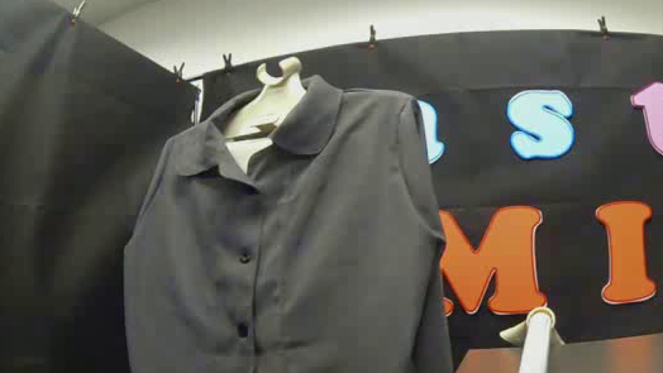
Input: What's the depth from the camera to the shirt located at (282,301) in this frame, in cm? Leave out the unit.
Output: 46.1
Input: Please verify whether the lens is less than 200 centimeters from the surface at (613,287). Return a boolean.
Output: True
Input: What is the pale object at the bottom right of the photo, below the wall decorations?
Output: It is a white rod or tube, with its end pointing up.
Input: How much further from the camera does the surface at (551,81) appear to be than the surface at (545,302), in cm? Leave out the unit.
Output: 18.5
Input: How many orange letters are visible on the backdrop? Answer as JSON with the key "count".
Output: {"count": 2}
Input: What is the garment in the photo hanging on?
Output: It is hanging on a cream-coloured hanger.
